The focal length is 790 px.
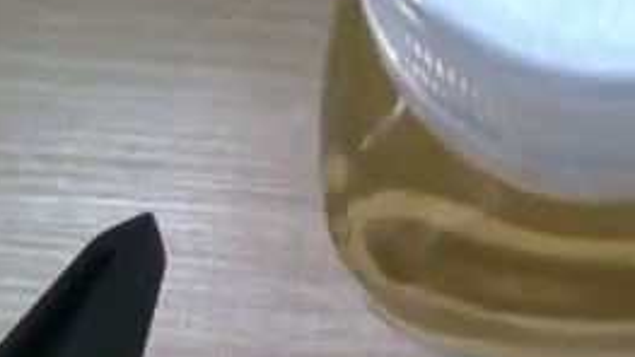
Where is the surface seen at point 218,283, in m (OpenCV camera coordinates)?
(-0.030, 0.033, 0.251)

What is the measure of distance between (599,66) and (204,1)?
0.250 meters

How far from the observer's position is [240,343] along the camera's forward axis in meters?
0.243

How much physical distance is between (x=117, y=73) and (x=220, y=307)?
9.1 centimetres

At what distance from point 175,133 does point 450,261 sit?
20.1 cm

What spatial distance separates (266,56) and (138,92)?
0.045 metres

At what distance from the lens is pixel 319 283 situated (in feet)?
0.801

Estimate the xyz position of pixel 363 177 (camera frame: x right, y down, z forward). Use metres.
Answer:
(0.005, 0.000, 0.089)

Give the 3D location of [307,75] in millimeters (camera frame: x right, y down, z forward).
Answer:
(-2, -33, 268)

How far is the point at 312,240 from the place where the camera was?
24.9 centimetres

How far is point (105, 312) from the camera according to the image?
0.103 m

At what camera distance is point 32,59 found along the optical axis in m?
0.294

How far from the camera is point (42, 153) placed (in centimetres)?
28.0

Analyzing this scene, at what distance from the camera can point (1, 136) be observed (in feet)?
0.939

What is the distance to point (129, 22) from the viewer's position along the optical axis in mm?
291

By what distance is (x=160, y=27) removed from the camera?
0.942 feet
